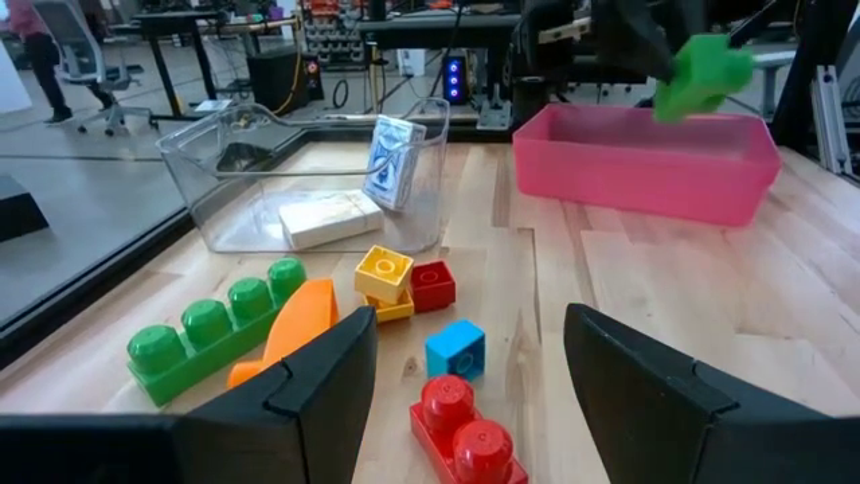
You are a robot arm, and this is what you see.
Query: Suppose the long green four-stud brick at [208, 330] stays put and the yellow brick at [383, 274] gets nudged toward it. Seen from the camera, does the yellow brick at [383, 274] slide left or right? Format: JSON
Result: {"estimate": "left"}
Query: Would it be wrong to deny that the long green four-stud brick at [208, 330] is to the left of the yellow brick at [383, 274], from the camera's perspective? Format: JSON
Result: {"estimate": "yes"}
